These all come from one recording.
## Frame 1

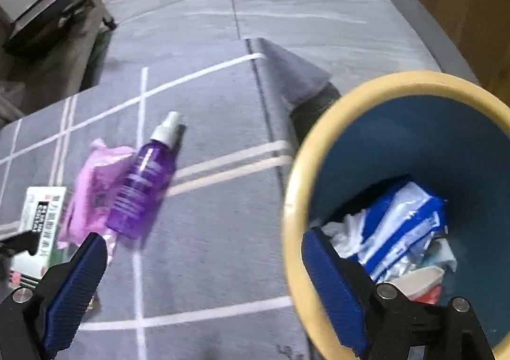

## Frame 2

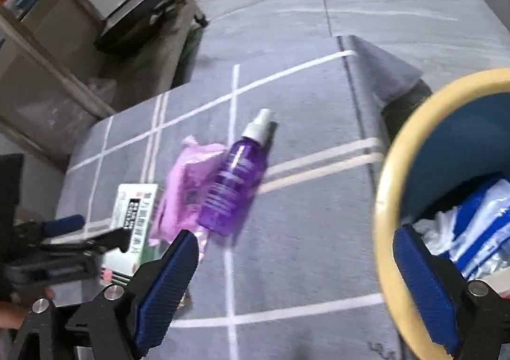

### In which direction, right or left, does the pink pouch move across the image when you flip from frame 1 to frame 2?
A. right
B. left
A

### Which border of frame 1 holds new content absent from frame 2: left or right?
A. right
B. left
A

